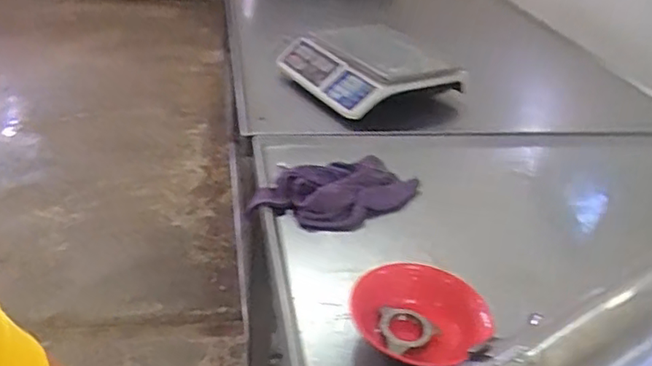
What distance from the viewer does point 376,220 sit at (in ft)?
3.030

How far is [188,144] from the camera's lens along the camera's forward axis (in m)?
2.372

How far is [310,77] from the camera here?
1.264m

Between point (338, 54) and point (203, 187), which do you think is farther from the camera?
point (203, 187)

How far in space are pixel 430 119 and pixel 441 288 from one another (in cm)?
56.5

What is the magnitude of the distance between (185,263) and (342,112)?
3.066ft

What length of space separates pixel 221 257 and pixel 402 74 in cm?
95.6

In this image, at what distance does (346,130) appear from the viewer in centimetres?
118.1

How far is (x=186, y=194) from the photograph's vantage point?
2.142 metres

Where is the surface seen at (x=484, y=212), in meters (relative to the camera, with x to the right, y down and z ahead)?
(0.310, 0.058, 1.140)

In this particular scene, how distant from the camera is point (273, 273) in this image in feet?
2.670

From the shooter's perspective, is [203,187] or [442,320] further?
[203,187]

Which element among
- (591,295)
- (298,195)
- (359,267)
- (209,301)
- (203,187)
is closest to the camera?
(591,295)

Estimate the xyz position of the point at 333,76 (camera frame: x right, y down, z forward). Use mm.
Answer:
(16, -225, 1237)

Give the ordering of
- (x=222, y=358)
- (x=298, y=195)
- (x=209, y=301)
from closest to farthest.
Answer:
1. (x=298, y=195)
2. (x=222, y=358)
3. (x=209, y=301)

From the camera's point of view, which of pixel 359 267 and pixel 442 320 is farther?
pixel 359 267

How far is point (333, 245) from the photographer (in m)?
0.884

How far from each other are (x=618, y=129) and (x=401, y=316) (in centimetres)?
81.3

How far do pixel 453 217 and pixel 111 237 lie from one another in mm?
1425

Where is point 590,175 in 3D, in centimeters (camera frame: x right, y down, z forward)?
(58.2, -1.7, 128.3)

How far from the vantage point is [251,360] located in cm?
150.2

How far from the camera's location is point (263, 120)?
46.24 inches

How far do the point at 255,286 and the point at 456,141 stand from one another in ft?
2.128
